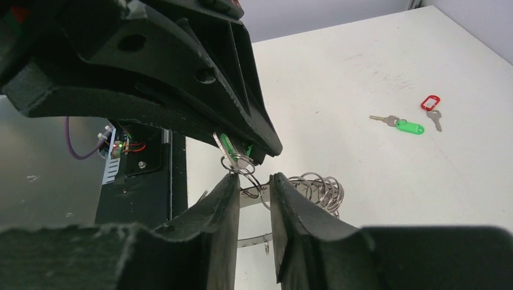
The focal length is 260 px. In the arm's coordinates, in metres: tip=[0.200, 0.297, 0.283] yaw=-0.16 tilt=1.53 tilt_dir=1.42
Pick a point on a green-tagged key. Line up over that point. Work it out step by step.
Green-tagged key: pixel (408, 127)
Where the gripper would land: (279, 276)
Error right in the picture ≈ 0.251 m
Error up in the picture ≈ 0.245 m
Picture right, in the arm's axes = (cos(yaw), sin(yaw)) = (cos(-0.16), sin(-0.16)) = (0.987, -0.159)
Picture up, in the arm's axes = (-sin(yaw), cos(yaw)) = (0.159, 0.987)
Move = error right * picture right + error up * picture up = 0.251 * (0.987, -0.159) + 0.245 * (0.159, 0.987) = (0.287, 0.202) m
New position = tip + move = (0.200, 0.297) + (0.287, 0.202) = (0.487, 0.499) m
Length of the move = sqrt(0.287^2 + 0.202^2) = 0.351 m
Lined up to begin with (within 0.02 m)? 0.351 >= 0.02, so no
